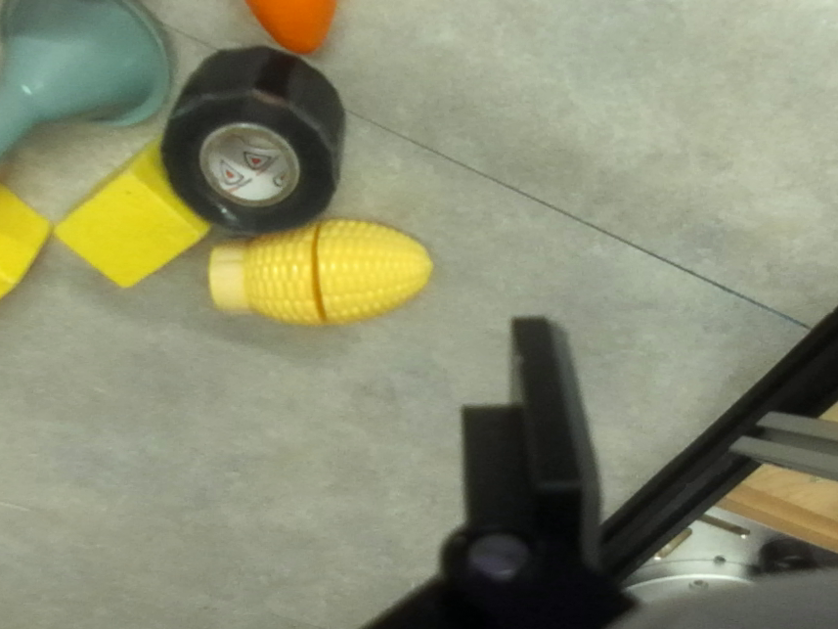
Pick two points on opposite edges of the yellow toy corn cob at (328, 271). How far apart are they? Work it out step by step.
True size ≈ 8.0 cm
Endpoints: (209, 271), (432, 271)
Apparent size = 432 - 209 = 223 px
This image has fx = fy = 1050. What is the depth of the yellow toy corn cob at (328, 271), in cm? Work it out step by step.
Distance from the camera = focal length × true size / apparent size = 1050 × 8.0 / 223 = 37.7 cm
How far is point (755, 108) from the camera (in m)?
0.353
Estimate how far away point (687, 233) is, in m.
0.390
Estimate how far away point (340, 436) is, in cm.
47.7
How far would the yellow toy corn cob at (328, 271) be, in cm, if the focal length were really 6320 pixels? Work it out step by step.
Distance from the camera = focal length × true size / apparent size = 6320 × 8.0 / 223 = 226.7 cm
